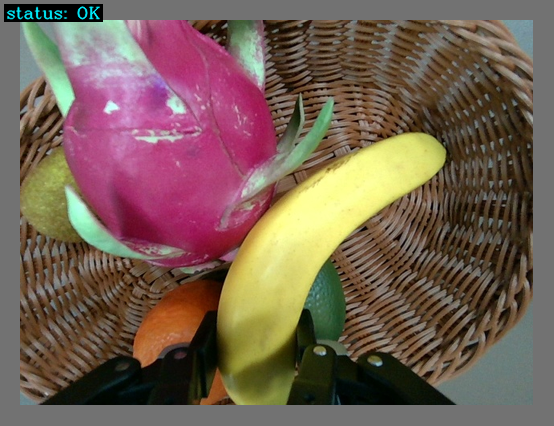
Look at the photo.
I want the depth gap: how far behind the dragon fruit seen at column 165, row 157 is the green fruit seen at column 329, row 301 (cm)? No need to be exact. 6 cm
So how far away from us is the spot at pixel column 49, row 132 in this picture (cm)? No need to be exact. 18 cm
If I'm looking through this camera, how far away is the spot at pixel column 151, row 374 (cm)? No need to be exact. 11 cm
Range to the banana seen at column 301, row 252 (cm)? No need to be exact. 13 cm
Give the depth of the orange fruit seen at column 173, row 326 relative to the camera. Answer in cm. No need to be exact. 17 cm
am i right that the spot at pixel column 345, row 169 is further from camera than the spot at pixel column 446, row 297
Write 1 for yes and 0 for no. 0
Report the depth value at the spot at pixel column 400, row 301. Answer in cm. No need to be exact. 21 cm
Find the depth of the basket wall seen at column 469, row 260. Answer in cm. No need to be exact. 19 cm
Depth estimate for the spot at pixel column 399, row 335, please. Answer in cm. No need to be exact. 20 cm
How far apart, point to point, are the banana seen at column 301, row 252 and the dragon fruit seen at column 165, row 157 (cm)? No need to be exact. 7 cm
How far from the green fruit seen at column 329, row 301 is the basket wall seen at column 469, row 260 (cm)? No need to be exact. 9 cm
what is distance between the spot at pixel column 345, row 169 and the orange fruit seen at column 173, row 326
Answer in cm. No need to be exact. 12 cm
